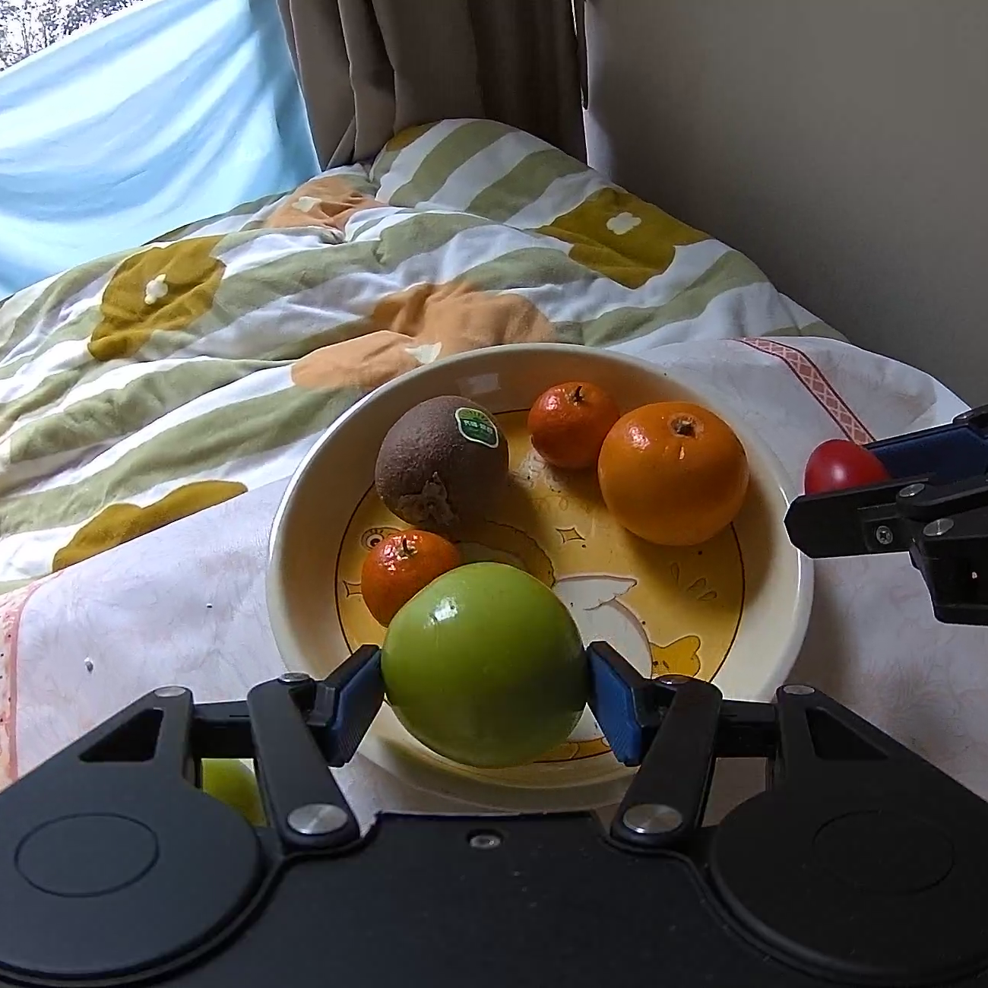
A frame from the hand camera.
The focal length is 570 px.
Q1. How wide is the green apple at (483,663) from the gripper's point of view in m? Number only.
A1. 0.048

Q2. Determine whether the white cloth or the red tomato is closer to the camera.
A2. red tomato

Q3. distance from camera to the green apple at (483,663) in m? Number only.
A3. 0.123

